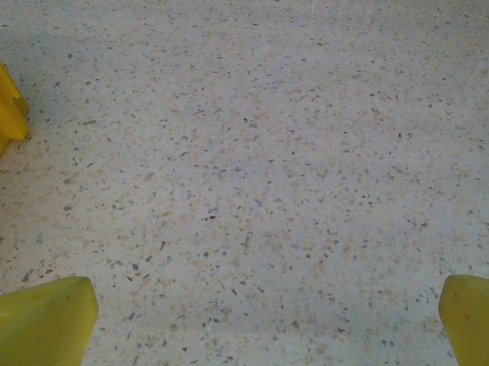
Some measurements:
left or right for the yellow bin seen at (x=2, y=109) left
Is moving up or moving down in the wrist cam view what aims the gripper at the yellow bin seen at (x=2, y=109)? up
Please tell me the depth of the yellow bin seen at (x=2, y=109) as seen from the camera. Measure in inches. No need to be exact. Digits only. 7
